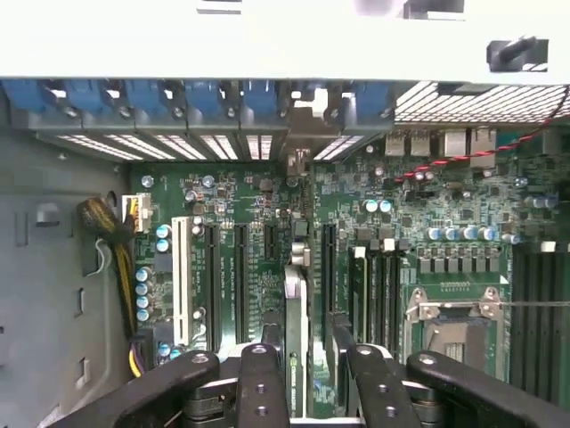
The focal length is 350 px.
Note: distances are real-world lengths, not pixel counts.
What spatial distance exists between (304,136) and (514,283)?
0.213 metres

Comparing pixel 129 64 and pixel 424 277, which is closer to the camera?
pixel 129 64

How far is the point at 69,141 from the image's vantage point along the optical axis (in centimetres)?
15.5

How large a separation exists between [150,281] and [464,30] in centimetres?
22.5

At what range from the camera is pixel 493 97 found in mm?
152

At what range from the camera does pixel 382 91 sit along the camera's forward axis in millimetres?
126

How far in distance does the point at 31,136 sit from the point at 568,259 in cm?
34.4

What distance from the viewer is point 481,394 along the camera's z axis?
82mm

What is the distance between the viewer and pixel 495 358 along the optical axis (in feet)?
0.853

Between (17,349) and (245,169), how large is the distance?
15.9 cm

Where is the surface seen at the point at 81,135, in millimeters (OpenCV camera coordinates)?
(-85, -35, 145)

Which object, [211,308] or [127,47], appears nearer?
[127,47]

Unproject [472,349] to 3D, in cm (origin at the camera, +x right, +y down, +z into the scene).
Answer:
(14.0, 9.8, 25.8)

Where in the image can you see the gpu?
[296, 331]

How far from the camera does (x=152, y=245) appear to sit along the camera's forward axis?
243mm

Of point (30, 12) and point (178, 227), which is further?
point (178, 227)

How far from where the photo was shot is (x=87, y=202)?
178 mm

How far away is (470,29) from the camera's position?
0.100 metres
